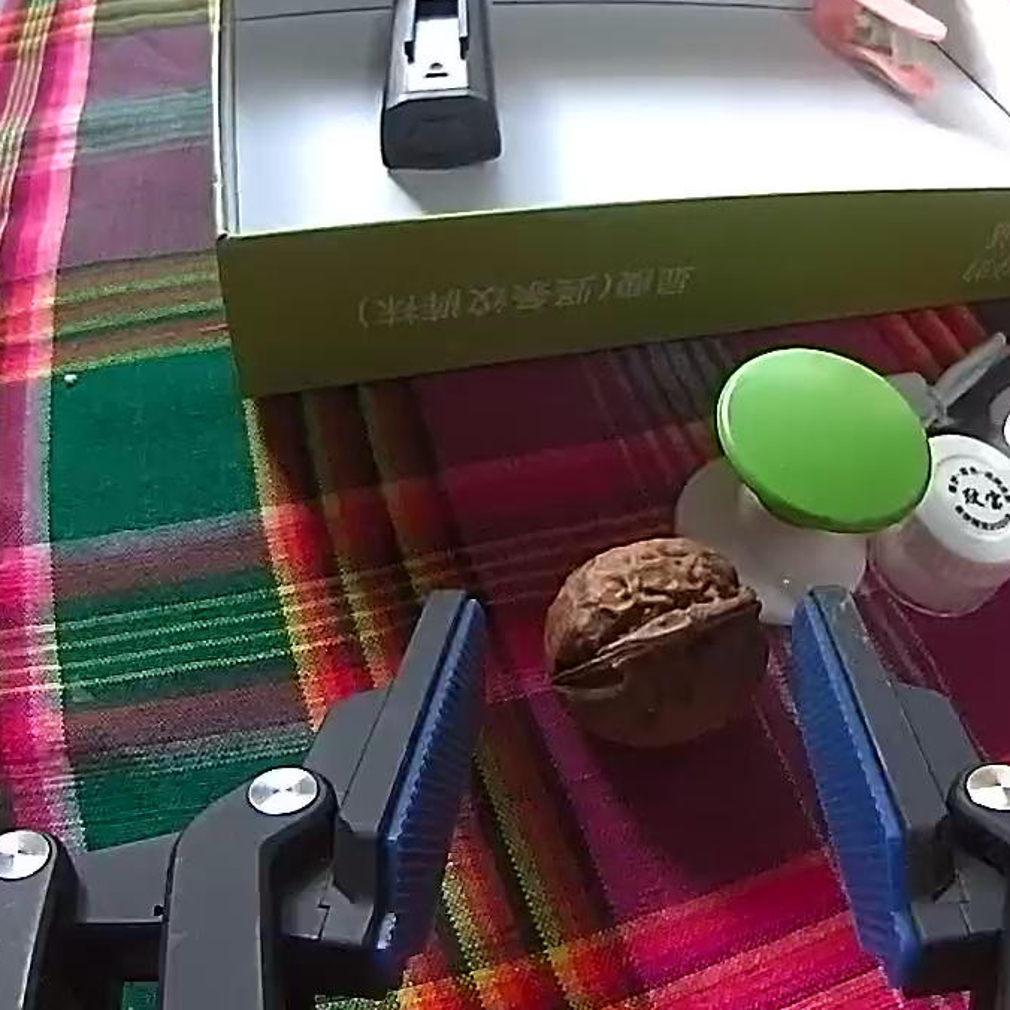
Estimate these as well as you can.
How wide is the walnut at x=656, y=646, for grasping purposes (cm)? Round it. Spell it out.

three centimetres

